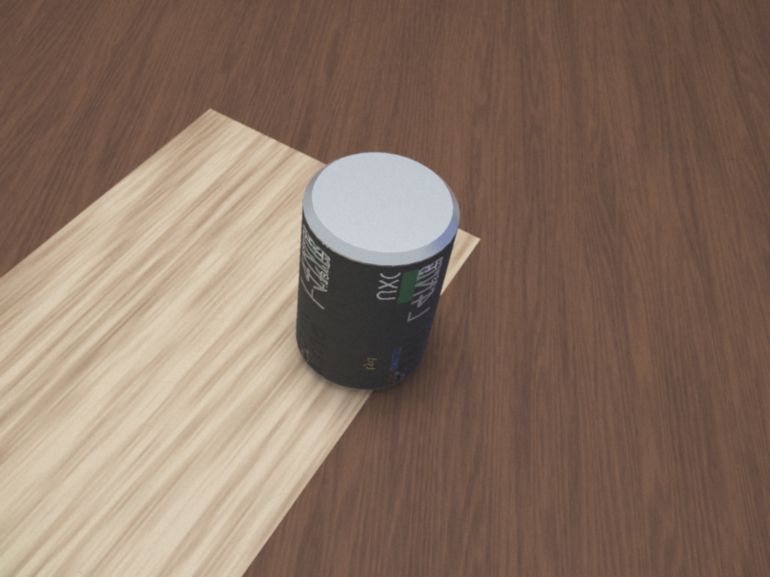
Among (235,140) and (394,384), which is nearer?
(394,384)

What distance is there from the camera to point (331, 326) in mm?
403

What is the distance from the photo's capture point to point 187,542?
379mm

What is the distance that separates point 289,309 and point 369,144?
157 mm

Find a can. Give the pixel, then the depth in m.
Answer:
[371, 267], 0.362 m

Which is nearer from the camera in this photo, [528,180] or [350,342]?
[350,342]

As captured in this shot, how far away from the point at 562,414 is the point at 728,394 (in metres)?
0.103

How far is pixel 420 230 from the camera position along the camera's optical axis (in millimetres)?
371

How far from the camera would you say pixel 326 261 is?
37.1cm

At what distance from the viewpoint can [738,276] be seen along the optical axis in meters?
0.532

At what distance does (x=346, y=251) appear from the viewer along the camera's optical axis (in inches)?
14.20

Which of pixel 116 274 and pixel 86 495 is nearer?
pixel 86 495

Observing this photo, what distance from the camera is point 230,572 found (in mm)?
372

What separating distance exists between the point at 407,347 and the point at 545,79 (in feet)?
1.057

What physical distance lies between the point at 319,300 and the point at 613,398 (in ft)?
0.594

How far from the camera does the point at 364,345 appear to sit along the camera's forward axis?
0.406 meters

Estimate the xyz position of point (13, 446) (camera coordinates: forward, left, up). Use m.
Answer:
(0.399, 0.181, -0.077)

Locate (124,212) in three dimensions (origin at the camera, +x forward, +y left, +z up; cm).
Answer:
(50.5, 16.1, 4.7)
